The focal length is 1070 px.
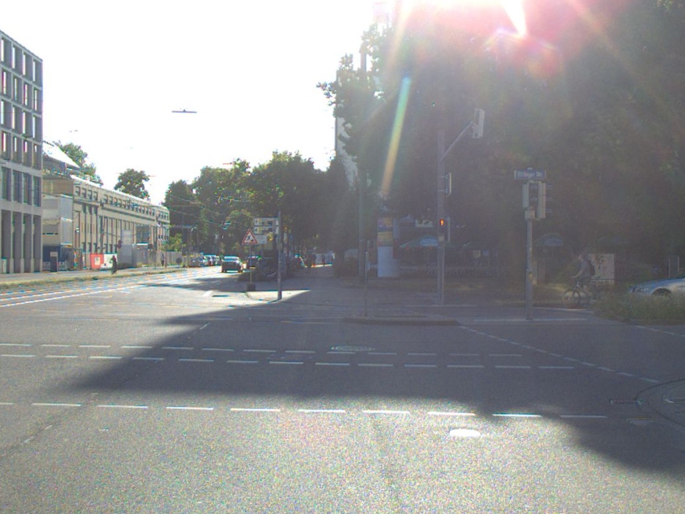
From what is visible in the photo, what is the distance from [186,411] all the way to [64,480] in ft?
11.6

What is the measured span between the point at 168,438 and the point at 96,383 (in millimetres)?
4205

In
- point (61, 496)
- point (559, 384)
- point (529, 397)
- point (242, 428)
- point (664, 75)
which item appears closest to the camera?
point (61, 496)

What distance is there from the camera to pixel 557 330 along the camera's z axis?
22.9 m

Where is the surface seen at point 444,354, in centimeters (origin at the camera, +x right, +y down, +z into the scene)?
(172, 157, 1790)

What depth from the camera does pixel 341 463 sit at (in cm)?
840

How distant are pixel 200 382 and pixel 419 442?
16.2ft

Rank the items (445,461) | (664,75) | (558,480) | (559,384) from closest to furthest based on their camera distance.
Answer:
(558,480) < (445,461) < (559,384) < (664,75)

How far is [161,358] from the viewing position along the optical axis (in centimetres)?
1651

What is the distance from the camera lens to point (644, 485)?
7.81m

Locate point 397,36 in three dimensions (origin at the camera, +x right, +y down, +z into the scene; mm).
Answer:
(2589, -9976, 50637)

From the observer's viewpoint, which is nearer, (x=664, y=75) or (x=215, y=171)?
(x=664, y=75)

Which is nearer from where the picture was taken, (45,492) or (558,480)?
(45,492)

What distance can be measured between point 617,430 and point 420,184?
36.1m

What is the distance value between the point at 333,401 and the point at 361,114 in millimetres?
36502

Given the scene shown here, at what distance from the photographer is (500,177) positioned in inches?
1703

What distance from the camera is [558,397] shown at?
1275cm

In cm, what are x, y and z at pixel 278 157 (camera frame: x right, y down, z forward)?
(-471, -708, 7931)

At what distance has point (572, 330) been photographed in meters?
22.6

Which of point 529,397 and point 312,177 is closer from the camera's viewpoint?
point 529,397

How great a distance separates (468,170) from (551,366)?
94.7 ft

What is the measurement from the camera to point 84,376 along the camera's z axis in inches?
550

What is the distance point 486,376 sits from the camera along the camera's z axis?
1488cm
